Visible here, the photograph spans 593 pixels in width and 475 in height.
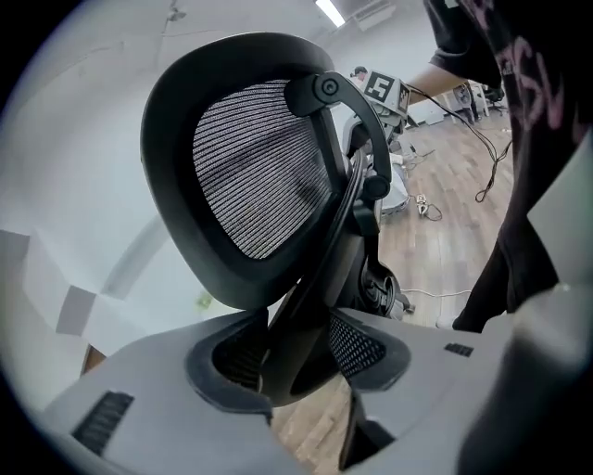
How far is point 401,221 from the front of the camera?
1218mm

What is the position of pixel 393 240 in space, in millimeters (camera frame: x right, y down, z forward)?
(895, 32, 1157)

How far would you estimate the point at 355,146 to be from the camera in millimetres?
287

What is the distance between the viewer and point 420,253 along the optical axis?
0.92 metres

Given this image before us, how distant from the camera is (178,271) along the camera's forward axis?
92.8 cm

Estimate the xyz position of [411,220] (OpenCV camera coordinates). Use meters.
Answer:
(1.126, -0.167, 1.147)

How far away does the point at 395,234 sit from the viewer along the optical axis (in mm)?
1181

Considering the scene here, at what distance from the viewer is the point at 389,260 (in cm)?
106.8

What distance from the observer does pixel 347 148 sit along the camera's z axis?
0.29 meters

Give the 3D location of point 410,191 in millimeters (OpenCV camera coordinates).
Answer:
(1354, -551, 1371)

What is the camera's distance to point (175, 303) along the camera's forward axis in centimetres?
87.2

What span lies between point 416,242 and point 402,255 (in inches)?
6.98

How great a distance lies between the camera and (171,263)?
90.1 centimetres
